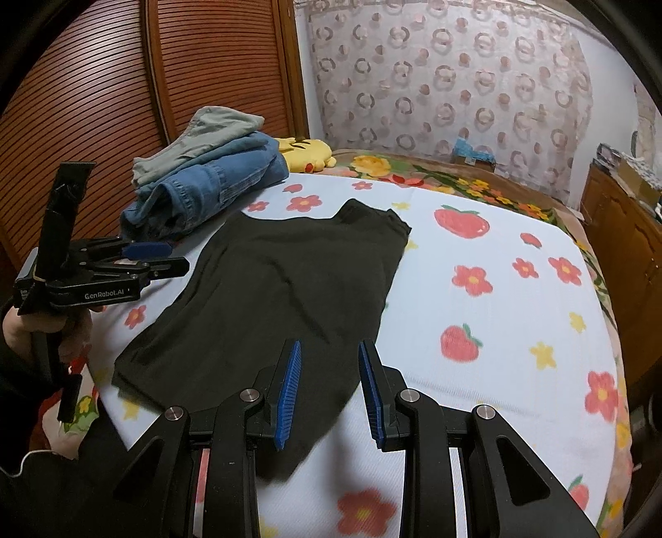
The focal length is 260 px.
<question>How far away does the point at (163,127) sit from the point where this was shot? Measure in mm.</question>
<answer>603 mm</answer>
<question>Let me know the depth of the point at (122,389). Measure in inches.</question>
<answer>6.2 in</answer>
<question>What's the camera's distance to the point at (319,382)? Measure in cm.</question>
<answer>15.9 cm</answer>
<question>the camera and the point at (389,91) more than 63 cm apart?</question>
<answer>yep</answer>
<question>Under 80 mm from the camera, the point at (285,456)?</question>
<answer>nope</answer>
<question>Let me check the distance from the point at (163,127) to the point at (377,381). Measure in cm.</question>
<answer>93.2 cm</answer>
